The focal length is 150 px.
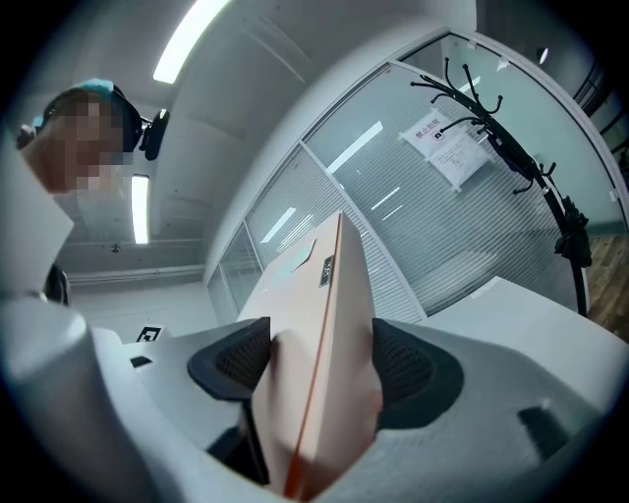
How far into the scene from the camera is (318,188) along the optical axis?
109.7 centimetres

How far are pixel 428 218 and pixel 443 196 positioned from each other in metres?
0.151

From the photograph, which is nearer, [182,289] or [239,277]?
[239,277]

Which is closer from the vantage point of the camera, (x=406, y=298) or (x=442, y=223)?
(x=442, y=223)

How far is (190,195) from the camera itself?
6.749ft

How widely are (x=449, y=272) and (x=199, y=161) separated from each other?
3.083m

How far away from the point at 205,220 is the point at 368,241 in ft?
10.014

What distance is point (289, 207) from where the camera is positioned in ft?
4.192

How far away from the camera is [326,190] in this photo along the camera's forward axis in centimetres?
105.8

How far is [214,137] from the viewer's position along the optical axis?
158.3cm

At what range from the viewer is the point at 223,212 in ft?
6.589

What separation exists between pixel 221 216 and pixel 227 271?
0.856 metres

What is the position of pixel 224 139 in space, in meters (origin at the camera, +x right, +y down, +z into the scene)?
(-1.316, -1.579, 1.678)

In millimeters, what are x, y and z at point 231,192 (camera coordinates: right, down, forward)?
(-1173, -776, 1857)

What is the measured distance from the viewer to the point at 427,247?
0.705 meters

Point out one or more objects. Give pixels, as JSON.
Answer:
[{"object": "box", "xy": [324, 364]}]

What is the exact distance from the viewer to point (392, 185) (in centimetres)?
79.6

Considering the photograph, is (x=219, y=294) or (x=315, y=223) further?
(x=219, y=294)
